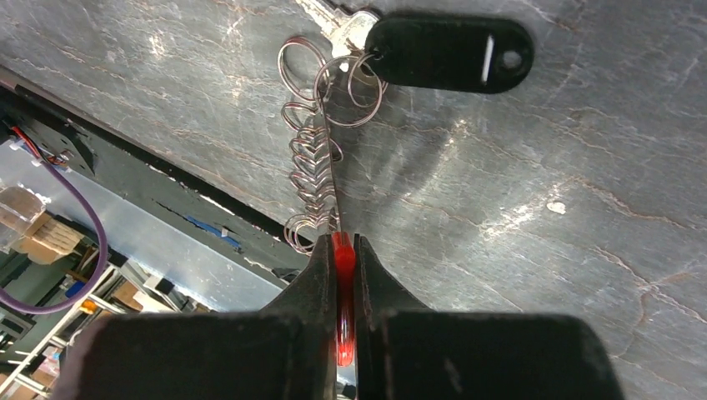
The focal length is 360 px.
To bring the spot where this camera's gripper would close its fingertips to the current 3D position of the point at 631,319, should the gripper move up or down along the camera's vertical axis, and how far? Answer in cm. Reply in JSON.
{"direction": "down", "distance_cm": 3.9}

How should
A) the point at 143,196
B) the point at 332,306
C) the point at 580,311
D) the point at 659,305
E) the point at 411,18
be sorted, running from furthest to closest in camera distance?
the point at 143,196
the point at 580,311
the point at 659,305
the point at 411,18
the point at 332,306

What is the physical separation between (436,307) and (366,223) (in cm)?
9.9

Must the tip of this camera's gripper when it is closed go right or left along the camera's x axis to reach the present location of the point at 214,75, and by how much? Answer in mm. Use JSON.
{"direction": "left", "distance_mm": 61}

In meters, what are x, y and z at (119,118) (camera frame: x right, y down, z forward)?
(-0.159, -0.056, 0.244)

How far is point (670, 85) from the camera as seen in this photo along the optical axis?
0.291 ft

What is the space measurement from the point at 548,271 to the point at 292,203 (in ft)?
0.483

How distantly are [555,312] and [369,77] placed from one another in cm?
16.2

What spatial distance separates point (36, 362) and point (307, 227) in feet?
13.527

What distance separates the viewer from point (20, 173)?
0.531 metres

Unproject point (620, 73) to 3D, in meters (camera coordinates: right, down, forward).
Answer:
(0.069, -0.033, 0.091)

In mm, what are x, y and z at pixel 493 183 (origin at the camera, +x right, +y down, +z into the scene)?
(55, -7, 140)

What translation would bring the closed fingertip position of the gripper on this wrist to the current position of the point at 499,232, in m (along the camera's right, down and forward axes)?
(0.069, -0.003, 0.013)

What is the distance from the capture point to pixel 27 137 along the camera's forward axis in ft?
1.093

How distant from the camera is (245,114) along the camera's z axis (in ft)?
0.579

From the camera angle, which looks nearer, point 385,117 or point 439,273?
point 385,117

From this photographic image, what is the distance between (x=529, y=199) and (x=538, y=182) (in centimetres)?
1.1

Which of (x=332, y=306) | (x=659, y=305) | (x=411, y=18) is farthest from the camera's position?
(x=659, y=305)

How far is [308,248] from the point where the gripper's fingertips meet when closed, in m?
0.131

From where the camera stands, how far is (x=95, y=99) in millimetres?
236

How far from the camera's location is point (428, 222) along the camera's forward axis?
179mm

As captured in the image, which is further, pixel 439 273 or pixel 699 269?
pixel 439 273

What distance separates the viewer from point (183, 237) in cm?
40.2

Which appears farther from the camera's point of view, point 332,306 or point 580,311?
point 580,311

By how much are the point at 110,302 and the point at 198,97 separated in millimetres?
3891

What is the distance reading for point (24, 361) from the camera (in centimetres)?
300.4

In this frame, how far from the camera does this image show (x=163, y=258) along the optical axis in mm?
556
